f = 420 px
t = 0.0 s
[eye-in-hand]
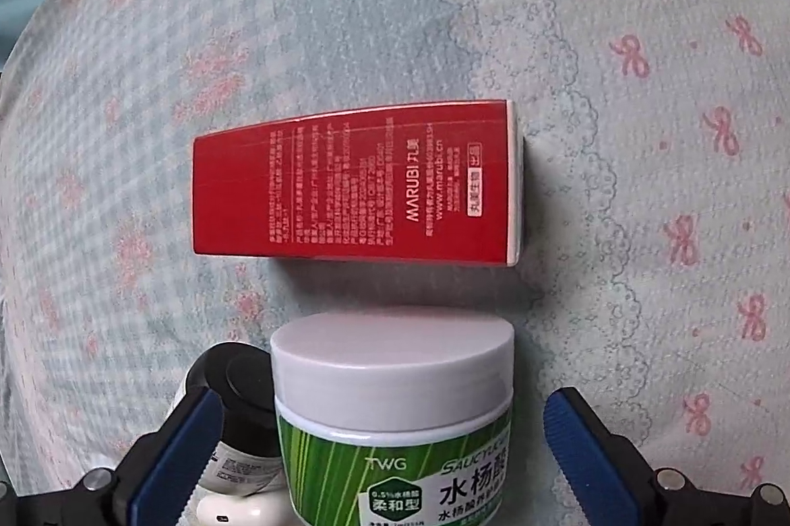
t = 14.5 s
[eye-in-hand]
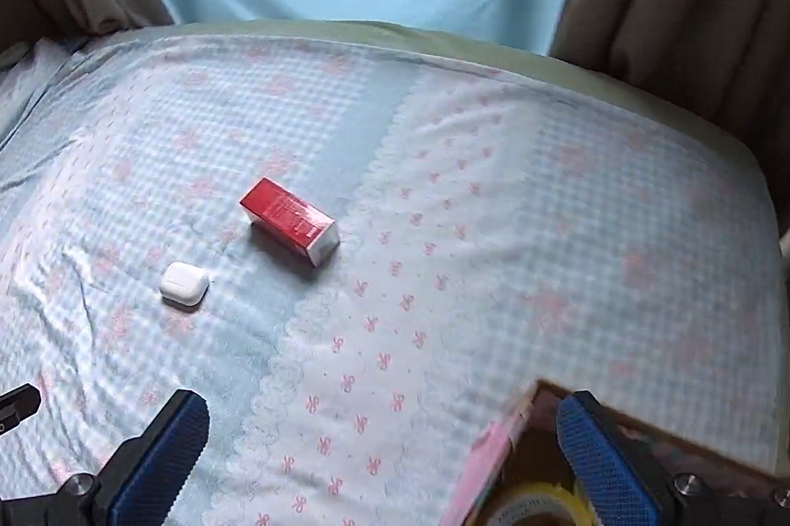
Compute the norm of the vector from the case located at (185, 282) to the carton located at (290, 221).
Roughly 13.7 cm.
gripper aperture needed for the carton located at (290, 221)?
I'd estimate 4.8 cm.
